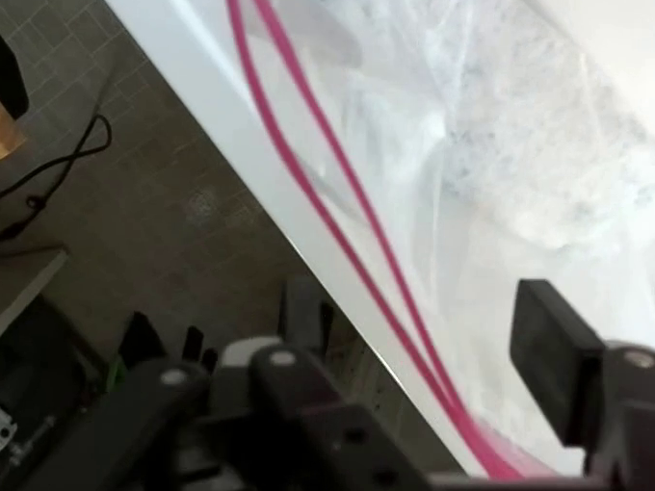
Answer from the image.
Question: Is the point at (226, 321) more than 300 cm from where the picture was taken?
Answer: No

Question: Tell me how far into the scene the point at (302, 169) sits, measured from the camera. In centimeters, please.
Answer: 40.8 cm.

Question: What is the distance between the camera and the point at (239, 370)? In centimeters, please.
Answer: Roughly 12.9 cm.

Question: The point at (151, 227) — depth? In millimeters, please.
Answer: Somewhere near 1653 mm.

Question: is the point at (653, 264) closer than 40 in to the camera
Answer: Yes

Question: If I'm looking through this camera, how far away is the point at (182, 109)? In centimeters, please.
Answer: Approximately 144.8 cm.

